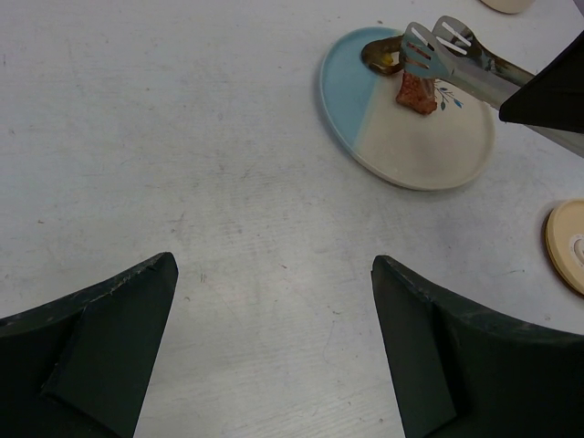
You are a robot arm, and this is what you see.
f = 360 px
To move the tan lid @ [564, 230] off the picture by the shortest route, should it be slid left or right?

right

If the gripper shifted slightly right, as seen from its camera, would its distance to the tan lid become larger or smaller?

smaller

